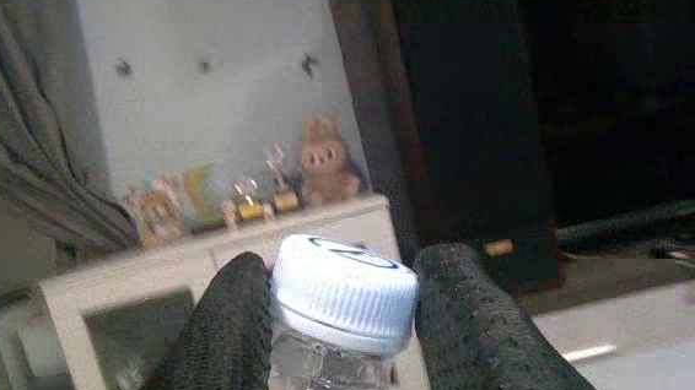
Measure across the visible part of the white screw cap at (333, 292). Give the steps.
Actual span ≈ 2.8 cm
Edge pixels: (273, 277), (414, 314)
Span in the image = √((414 - 273)² + (314 - 277)²) = 146 px
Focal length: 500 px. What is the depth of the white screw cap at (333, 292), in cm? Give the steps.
Depth = focal length · actual span / span in the image = 500 · 2.8 / 146 = 9.6 cm
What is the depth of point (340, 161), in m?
1.20
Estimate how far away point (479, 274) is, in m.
0.09
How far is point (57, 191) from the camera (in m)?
1.19
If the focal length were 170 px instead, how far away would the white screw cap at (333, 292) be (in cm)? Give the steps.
Depth = focal length · actual span / span in the image = 170 · 2.8 / 146 = 3.3 cm
